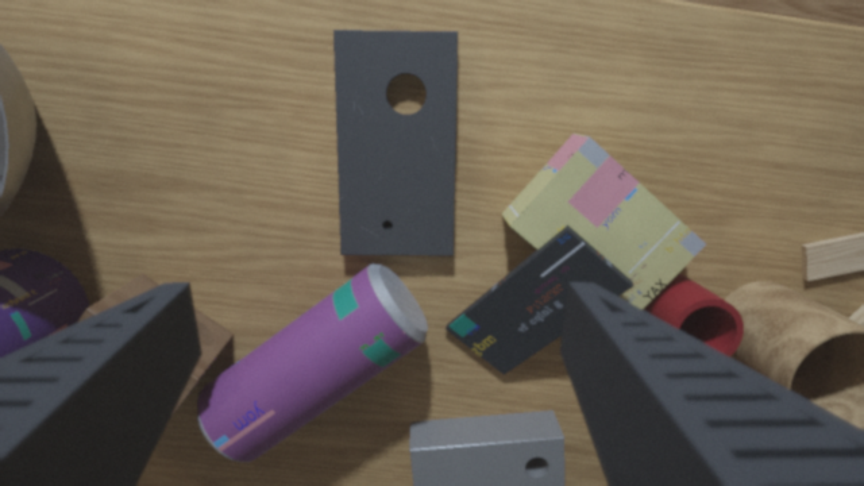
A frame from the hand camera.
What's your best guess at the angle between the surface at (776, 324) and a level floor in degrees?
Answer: 90
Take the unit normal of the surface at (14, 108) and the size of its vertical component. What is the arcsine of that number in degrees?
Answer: 17
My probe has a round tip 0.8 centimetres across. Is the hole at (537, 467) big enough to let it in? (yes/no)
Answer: yes
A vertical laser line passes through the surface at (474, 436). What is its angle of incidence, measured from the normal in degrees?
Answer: 90
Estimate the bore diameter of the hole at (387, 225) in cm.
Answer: 0.6
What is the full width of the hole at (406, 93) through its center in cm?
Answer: 2.2
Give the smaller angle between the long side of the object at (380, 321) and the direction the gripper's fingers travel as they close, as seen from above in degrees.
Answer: 37
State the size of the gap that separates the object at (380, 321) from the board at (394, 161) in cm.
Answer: 0.6
